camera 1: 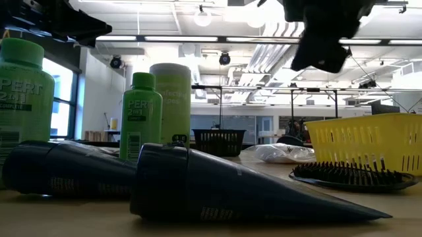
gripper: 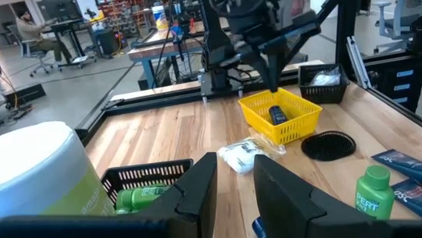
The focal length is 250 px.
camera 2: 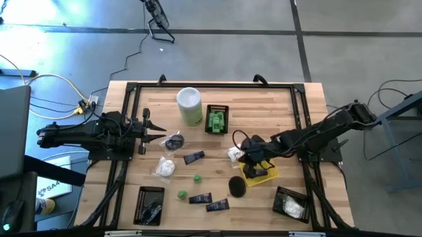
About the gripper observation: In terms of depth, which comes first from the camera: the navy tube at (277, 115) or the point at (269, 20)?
the point at (269, 20)
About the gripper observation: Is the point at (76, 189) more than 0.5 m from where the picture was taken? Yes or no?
no
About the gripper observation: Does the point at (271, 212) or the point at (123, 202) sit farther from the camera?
the point at (123, 202)
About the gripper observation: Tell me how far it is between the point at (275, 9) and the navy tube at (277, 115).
0.236 m
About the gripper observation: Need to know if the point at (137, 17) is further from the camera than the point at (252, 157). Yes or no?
yes
